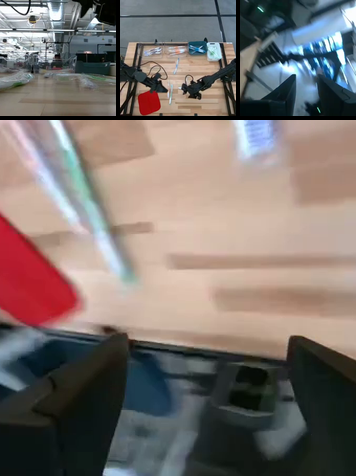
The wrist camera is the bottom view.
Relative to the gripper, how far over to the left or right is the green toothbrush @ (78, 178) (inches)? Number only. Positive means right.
-3.1

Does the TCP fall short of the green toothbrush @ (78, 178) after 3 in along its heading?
yes

